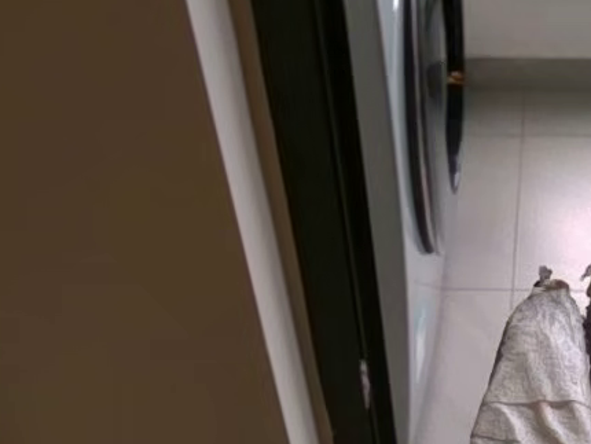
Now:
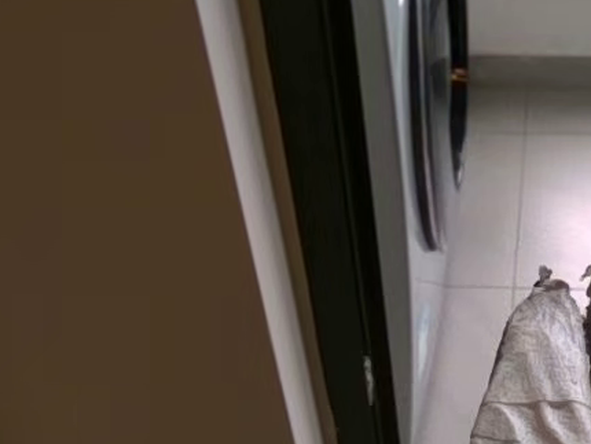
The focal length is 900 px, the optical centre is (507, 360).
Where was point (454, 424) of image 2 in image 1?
[453, 425]
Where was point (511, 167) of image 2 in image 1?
[509, 169]
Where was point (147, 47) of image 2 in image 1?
[139, 50]
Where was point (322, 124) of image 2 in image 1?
[315, 127]
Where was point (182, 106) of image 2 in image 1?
[174, 109]
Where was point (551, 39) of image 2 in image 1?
[548, 41]
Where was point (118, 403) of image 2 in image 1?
[114, 407]
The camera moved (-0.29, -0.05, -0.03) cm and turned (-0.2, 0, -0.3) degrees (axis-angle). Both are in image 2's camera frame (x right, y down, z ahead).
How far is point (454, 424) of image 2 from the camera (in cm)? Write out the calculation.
In image 1: (453, 425)
Lens distortion: small
Corrected for the turn = (453, 425) rotated by (0.2, 0, 0.3) degrees = (453, 422)
Shift in y = 422 - 424 = -2 px, too small to triangulate
Depth by eye ≈ 125.5 cm
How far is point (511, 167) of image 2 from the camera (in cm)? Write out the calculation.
In image 1: (509, 169)
Lens distortion: small
Corrected for the turn = (509, 169) rotated by (0.2, 0, 0.3) degrees = (510, 166)
Shift in x = 510 - 511 = -1 px, too small to triangulate
Depth by eye ≈ 174.2 cm
